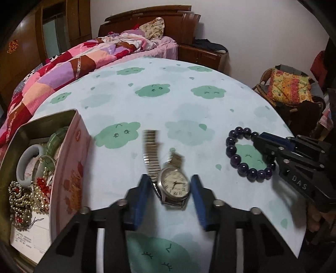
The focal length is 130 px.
Which one is less deep in the scene, the spot at pixel 115,82 or the open tin near 69,147? Answer: open tin near 69,147
Please give distance of the silver wristwatch near 173,186 from the open tin near 69,147. [millimetres] Digits only. Answer: 109
Give the depth of the spot at pixel 240,199 relative to the camera. [millimetres] Digits only. Answer: 113
If you measured from the camera, how much farther would the silver wristwatch near 173,186 be than the spot at pixel 209,211, in millimetres? Digits only. Answer: 41
What's the straight distance from the spot at pixel 240,199 over to the spot at pixel 193,84, in millimetres? Digits only. Answer: 224
How far would I have to move to get from the spot at pixel 115,82 to the spot at pixel 209,211 in a straight line, in millimetres? Digits only. Answer: 284
Range to the spot at pixel 205,241, in millimetres? Digits only. Answer: 90
